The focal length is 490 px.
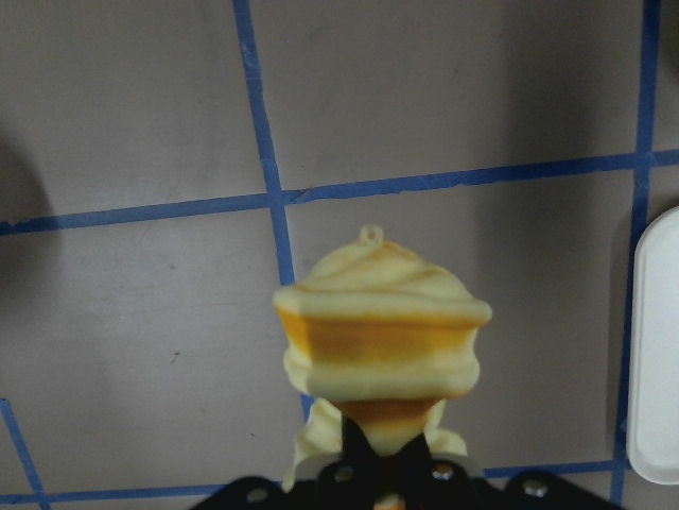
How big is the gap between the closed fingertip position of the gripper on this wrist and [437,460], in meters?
0.044

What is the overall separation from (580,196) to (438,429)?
0.241 metres

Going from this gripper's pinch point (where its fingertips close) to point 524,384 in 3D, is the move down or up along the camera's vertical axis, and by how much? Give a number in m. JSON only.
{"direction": "down", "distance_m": 0.037}

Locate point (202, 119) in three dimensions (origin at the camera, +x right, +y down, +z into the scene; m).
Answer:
(-0.088, -0.087, 0.313)

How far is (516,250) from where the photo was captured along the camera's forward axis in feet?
1.089

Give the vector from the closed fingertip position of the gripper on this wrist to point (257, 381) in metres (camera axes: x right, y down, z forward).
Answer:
(-0.076, 0.037, 0.214)

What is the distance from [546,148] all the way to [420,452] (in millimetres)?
244

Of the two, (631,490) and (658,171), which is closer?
(658,171)

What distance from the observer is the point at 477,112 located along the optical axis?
0.304 m

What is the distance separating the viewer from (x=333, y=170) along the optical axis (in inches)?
12.59

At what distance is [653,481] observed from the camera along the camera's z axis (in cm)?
37.2

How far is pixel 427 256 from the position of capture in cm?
33.6

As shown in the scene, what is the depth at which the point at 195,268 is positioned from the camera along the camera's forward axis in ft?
1.136

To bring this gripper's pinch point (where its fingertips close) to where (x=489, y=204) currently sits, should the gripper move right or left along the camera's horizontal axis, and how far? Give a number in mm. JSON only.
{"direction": "right", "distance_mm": 85}

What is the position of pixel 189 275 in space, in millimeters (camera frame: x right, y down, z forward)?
(-107, 13, 348)

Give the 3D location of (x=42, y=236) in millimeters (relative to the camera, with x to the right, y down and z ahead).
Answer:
(-208, -14, 343)

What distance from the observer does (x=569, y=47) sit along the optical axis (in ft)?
0.951

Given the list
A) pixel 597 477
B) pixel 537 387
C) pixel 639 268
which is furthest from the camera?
pixel 597 477

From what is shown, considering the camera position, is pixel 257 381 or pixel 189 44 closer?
pixel 189 44

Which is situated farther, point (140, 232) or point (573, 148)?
point (140, 232)

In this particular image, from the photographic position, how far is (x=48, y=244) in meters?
0.345

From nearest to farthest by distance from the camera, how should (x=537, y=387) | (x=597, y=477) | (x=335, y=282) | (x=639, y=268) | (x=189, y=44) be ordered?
(x=335, y=282), (x=189, y=44), (x=639, y=268), (x=537, y=387), (x=597, y=477)

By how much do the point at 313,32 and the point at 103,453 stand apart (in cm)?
36.1

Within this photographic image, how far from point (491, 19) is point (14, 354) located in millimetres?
408

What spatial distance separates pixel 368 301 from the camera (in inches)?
4.73

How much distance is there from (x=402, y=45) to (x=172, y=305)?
0.770 ft

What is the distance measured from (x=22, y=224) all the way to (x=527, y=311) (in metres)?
0.358
